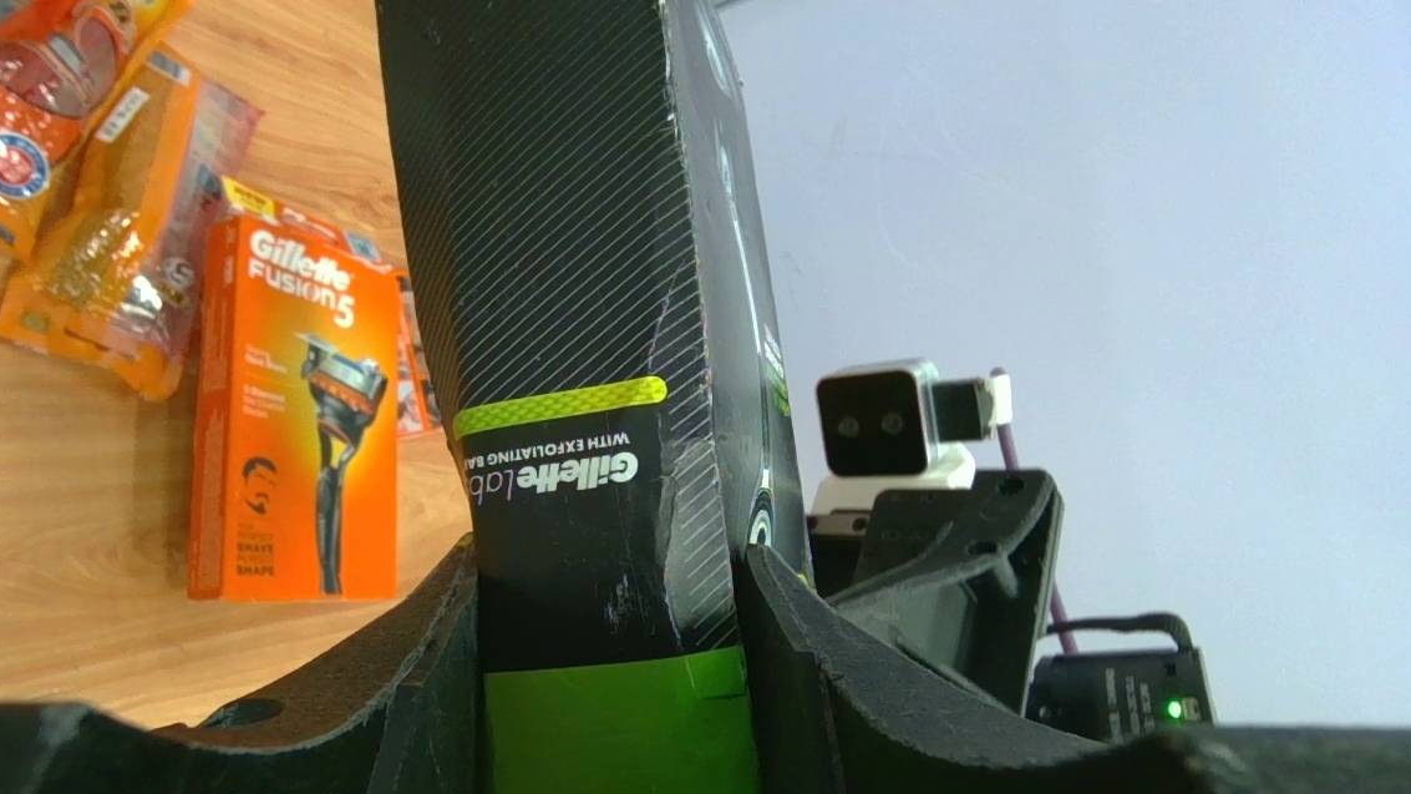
If the robot picked up the orange pack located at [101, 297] and carried it over to the orange Gillette box located at [295, 434], would it move up or down in the image? Answer: down
With the gripper camera view in mind, would the orange Gillette box located at [295, 434] be narrower than 2.2 inches? (yes/no) Answer: no
To sit in the horizontal centre of the image, should the orange Gillette box located at [295, 434] move right or left? Answer: right
